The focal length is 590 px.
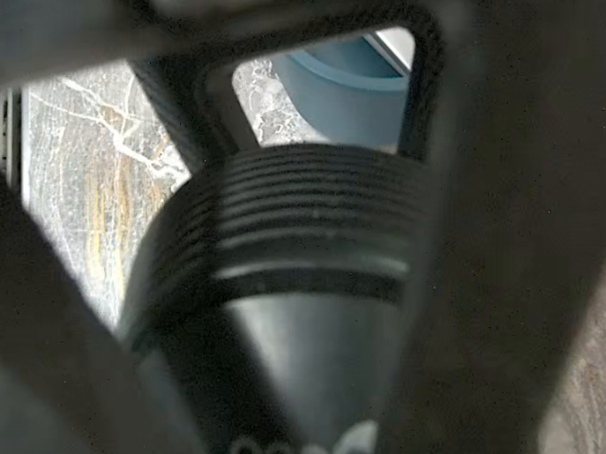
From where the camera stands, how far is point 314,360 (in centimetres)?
6.8

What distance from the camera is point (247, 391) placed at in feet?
0.226

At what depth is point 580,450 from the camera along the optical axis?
236 mm

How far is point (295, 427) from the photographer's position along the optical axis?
0.068m

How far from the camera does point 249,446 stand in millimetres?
69

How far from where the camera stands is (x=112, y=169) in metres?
0.280

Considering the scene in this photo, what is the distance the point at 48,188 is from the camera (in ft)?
0.909

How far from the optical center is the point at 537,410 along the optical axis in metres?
0.039

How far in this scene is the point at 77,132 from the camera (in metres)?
0.288
